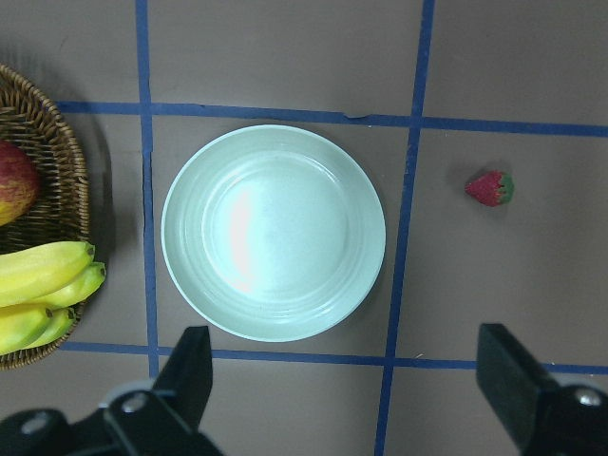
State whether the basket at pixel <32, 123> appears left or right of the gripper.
Left.
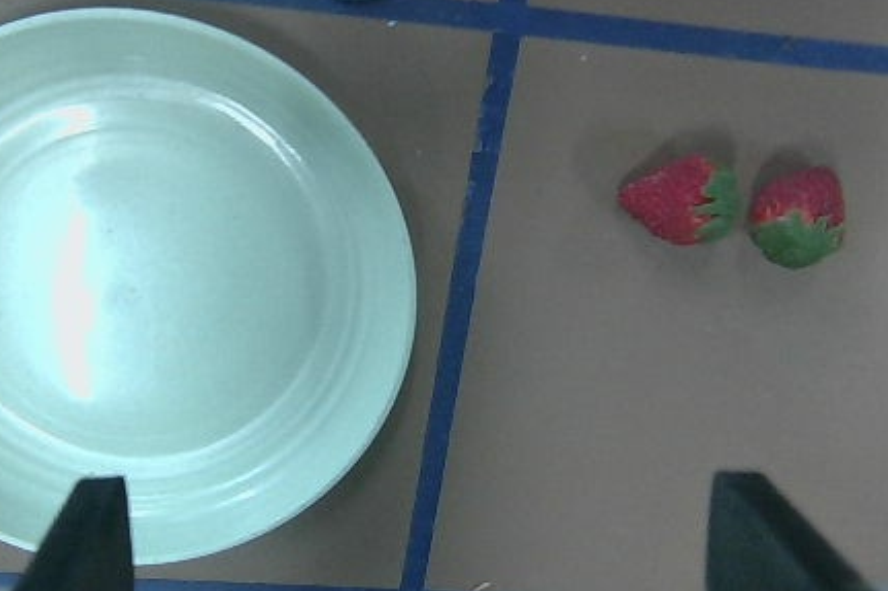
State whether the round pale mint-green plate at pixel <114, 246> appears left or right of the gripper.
Left.
